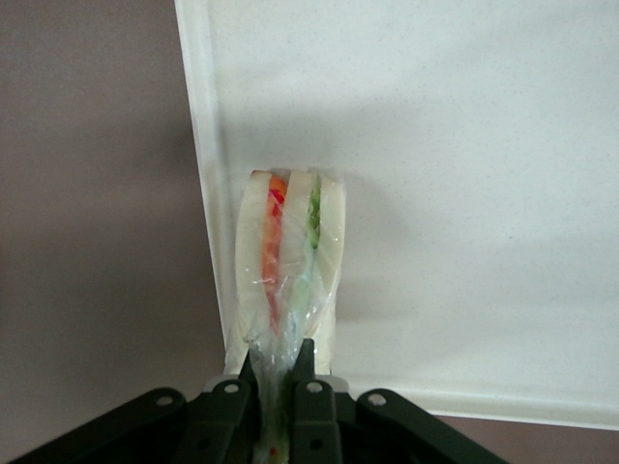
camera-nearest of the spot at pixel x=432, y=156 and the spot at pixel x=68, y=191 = spot at pixel x=432, y=156
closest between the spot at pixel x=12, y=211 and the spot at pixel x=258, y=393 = spot at pixel x=258, y=393
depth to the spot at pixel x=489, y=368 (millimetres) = 236
